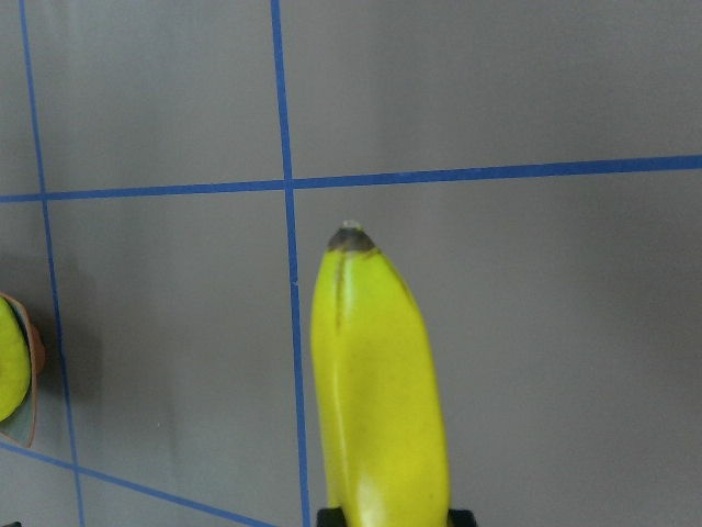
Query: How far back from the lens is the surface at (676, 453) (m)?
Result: 0.396 metres
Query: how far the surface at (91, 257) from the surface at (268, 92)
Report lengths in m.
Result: 0.344 metres
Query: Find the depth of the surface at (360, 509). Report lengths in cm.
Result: 13.9 centimetres
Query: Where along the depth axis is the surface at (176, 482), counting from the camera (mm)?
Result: 657 millimetres
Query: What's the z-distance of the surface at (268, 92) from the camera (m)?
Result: 0.517 metres
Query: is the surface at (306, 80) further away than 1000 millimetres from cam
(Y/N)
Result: N
